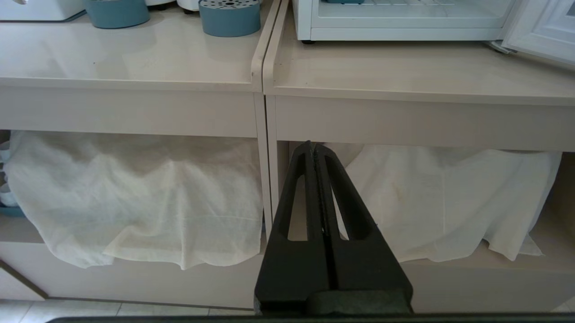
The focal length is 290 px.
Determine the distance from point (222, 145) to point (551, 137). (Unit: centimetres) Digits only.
64.1
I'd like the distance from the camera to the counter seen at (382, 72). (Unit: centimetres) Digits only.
44.9
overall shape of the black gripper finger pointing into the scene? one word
Triangular
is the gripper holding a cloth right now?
No, it's not holding one.
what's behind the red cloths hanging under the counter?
The cloths are white, not red.
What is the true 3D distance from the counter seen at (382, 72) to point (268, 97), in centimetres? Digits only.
17.8
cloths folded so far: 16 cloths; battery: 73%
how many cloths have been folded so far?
16 cloths have been folded so far.
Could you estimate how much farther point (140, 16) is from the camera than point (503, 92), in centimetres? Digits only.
19.9
